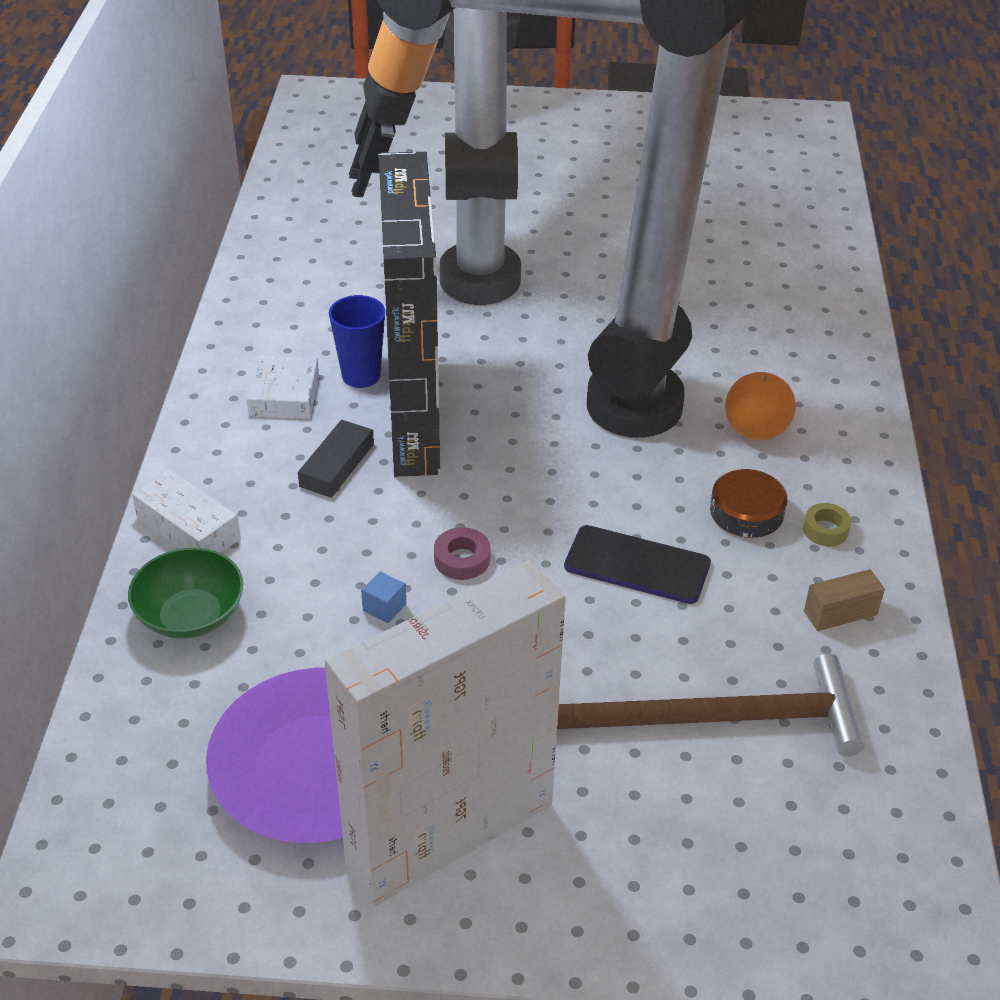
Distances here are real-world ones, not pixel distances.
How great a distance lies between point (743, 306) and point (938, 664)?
0.634 metres

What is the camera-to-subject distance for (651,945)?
1.333 metres

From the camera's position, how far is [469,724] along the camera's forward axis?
4.149 feet

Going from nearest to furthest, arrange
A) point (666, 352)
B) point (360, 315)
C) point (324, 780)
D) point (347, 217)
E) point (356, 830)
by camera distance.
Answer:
point (356, 830), point (324, 780), point (666, 352), point (360, 315), point (347, 217)

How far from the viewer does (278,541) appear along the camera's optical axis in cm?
168.7

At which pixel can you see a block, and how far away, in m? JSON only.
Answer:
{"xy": [843, 600], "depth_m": 1.580}

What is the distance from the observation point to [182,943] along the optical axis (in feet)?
4.358

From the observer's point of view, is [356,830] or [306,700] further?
[306,700]

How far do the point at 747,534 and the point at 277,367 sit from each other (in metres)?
0.615

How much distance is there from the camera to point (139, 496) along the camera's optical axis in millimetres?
1681

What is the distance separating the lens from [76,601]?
1860 millimetres

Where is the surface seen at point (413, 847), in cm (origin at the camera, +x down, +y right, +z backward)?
(30.8, -7.7, -133.3)

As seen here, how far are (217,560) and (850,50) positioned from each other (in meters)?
3.244

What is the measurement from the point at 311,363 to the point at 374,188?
17.75 inches

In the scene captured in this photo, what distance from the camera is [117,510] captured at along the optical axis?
2009 mm

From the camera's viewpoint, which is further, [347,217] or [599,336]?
[347,217]

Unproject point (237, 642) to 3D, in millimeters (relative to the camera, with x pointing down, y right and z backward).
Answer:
(150, -276, -1580)

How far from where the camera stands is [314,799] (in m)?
1.435
